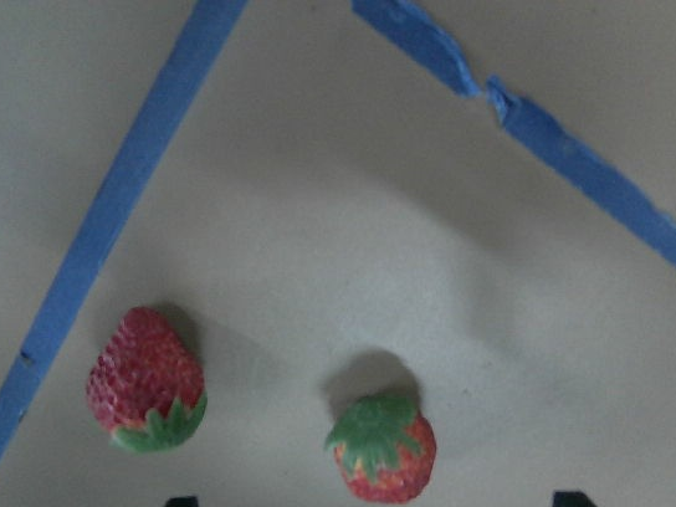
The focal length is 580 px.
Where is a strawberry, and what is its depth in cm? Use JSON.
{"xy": [146, 394], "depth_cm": 15.1}
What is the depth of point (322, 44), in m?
0.14
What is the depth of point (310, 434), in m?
0.19
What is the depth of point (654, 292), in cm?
16.6
